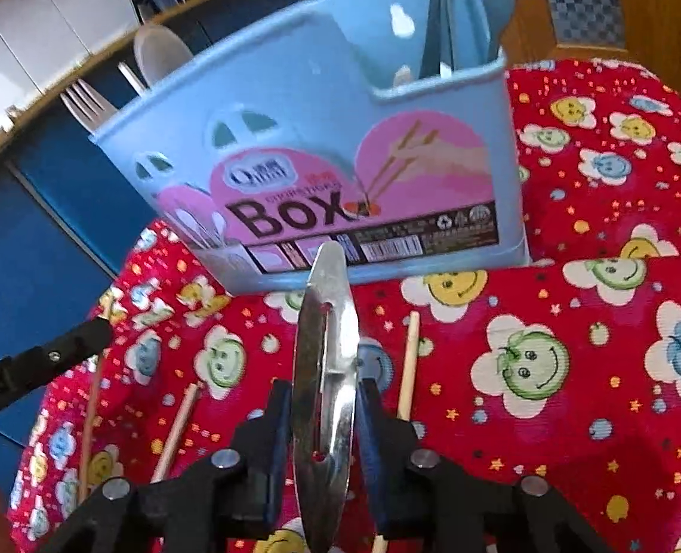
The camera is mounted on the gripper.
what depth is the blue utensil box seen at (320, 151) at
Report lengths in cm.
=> Along the camera's viewing axis, the blue utensil box seen at (320, 151) is 12.8 centimetres out.
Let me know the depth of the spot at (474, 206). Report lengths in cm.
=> The spot at (474, 206) has a depth from the camera of 13.7 centimetres.
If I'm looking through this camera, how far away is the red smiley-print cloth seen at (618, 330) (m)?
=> Seen from the camera, the red smiley-print cloth seen at (618, 330) lies at a depth of 0.111 metres.
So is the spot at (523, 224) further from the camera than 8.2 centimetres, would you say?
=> yes
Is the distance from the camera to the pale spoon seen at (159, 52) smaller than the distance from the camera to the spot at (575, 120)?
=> yes
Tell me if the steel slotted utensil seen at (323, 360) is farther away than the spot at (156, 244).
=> no
